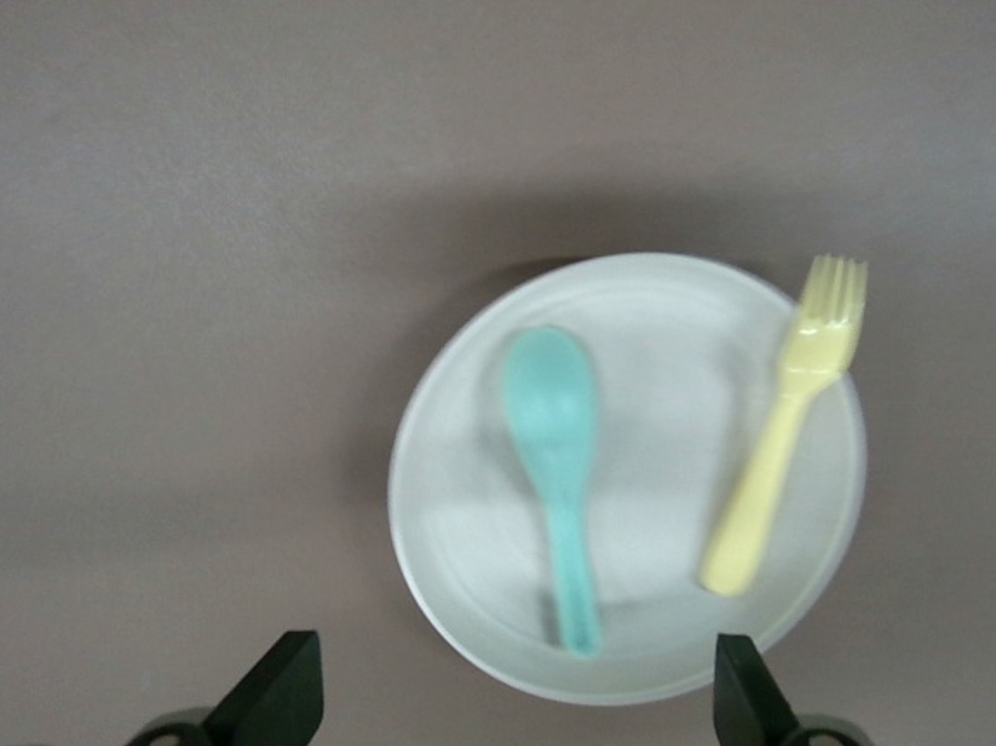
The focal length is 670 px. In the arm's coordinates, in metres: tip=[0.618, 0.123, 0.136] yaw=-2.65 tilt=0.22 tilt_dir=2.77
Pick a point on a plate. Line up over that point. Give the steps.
Plate: at (668, 434)
Spot straight below the gripper: (493, 499)
Gap right in the picture ≈ 0.076 m
Gap up in the picture ≈ 0.024 m
Picture right, in the arm's axes = (cos(yaw), sin(yaw)) = (cos(-2.65), sin(-2.65)) = (-0.882, -0.472)
Picture up, in the arm's axes = (-sin(yaw), cos(yaw)) = (0.472, -0.882)
Move = gap right × picture right + gap up × picture up = 0.076 × (-0.882, -0.472) + 0.024 × (0.472, -0.882) = (-0.056, -0.057) m
Target = tip + move = (0.618, 0.123) + (-0.056, -0.057) = (0.562, 0.066) m
Length of the move = √((-0.056)² + (-0.057)²) = 0.080 m
Lined up before the move (within 0.02 m)? 0.080 ≥ 0.02, so no
